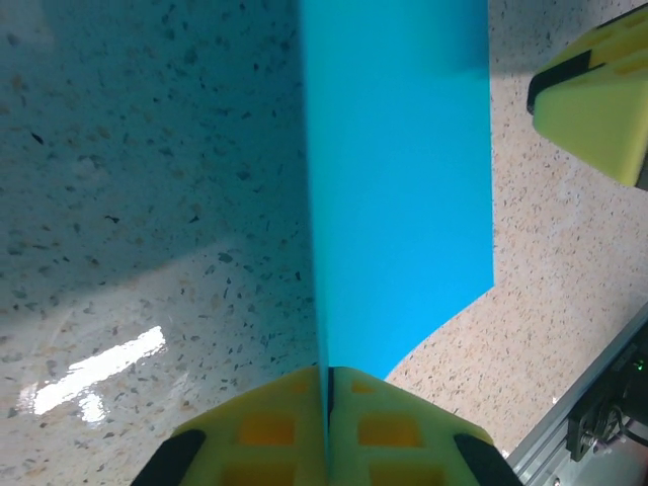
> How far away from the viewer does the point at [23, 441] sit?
about 10.5 cm
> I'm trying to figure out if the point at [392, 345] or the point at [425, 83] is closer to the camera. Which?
the point at [425, 83]
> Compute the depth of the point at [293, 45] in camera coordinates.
about 12.0 cm
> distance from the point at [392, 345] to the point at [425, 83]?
about 11.5 cm
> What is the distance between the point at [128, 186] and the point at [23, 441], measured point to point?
about 7.4 cm
